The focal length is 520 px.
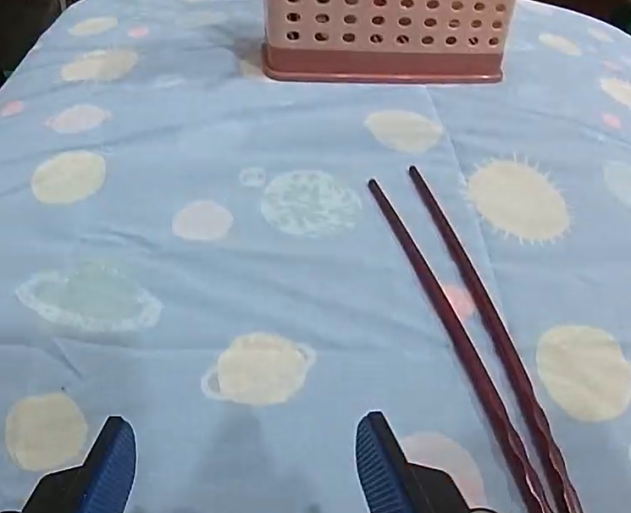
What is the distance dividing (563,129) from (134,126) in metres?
0.29

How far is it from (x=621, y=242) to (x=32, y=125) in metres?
0.38

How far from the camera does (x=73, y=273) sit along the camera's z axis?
0.23 m

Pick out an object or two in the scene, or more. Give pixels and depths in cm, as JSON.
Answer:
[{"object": "tablecloth", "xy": [207, 264], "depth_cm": 23.7}]

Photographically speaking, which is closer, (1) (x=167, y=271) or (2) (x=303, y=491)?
(2) (x=303, y=491)

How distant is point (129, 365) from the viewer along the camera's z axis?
0.20 meters

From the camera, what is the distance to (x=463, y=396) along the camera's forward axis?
0.661 feet

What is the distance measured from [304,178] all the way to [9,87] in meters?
0.26

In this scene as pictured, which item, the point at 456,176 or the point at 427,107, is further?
the point at 427,107

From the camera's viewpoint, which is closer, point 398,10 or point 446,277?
point 446,277

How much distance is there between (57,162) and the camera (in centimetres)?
28.2

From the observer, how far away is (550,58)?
0.42 m

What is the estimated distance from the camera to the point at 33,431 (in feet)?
0.57

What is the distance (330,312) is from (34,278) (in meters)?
0.14

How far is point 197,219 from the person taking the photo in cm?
25.6

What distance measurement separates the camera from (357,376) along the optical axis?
20.5 centimetres

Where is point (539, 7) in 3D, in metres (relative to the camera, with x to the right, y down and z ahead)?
(0.278, -0.298, 0.535)

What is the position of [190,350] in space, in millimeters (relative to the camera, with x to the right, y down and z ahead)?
(-51, 38, 206)
